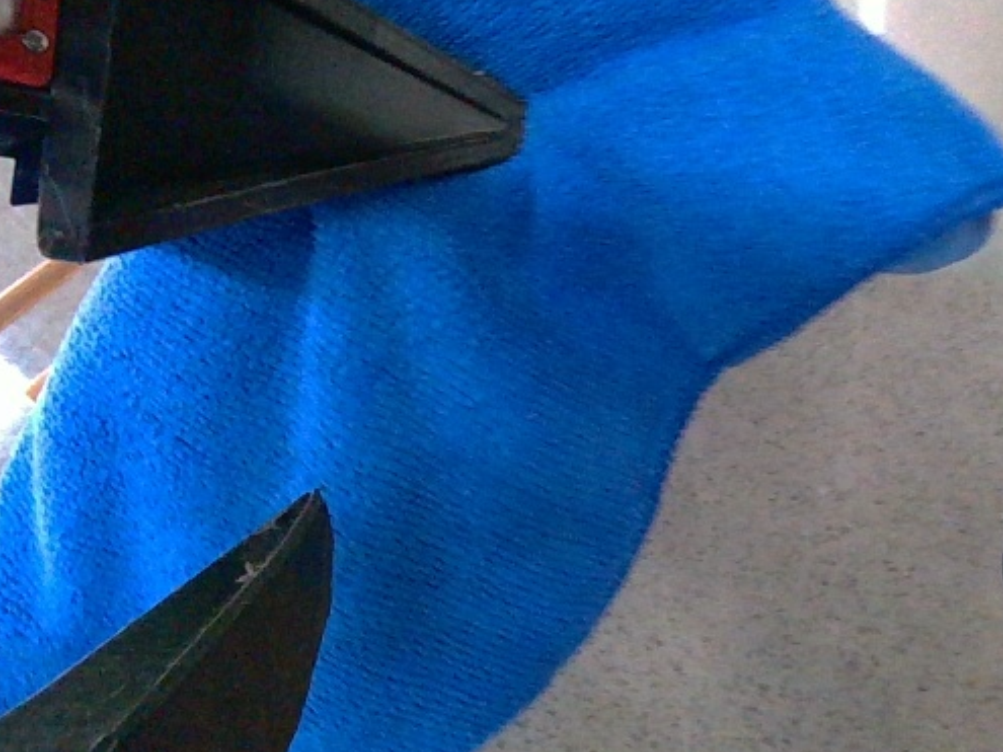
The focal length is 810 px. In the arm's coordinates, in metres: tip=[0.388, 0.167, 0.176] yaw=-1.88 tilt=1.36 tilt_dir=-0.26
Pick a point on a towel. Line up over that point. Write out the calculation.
Towel: at (479, 355)
Where the gripper would land: below the image
Error right in the image ~ -0.033 m
Error up in the image ~ 0.050 m
Image right, in the arm's axes = (cos(yaw), sin(yaw)) = (cos(-1.88), sin(-1.88)) = (-0.304, -0.953)
Image up, in the arm's axes = (-sin(yaw), cos(yaw)) = (0.953, -0.304)
Move = error right * image right + error up * image up = -0.033 * (-0.304, -0.953) + 0.050 * (0.953, -0.304) = (0.058, 0.016) m
Target = tip + move = (0.388, 0.167) + (0.058, 0.016) = (0.446, 0.183) m
Distance to move = sqrt(0.058**2 + 0.016**2) = 0.060 m
Lined up before the move (within 0.02 m)? 0.060 >= 0.02, so no
